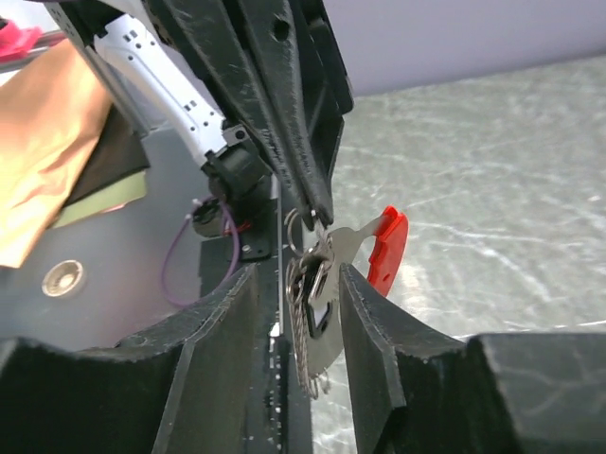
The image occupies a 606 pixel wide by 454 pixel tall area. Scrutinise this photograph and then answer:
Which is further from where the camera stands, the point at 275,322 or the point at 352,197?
the point at 352,197

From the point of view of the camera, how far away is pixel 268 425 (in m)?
0.436

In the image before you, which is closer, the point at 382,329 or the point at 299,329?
the point at 382,329

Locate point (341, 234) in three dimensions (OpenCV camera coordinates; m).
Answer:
(0.015, 0.004, 0.176)

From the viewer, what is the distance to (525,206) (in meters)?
0.548

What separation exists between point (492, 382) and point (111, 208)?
0.756 metres

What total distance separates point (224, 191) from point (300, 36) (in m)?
0.359

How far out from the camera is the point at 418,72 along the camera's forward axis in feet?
2.485

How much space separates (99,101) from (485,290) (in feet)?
2.735

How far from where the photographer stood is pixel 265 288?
0.542 metres

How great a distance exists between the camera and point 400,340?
2.90 inches

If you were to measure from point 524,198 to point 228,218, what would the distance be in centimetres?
45.7

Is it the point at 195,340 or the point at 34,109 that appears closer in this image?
the point at 195,340

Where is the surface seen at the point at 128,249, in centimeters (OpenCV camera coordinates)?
(-30.5, 4.1, 62.3)

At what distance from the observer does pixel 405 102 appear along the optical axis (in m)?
0.726

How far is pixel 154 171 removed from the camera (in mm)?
722

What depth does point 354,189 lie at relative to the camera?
2.039ft

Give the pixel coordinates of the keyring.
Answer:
(294,230)
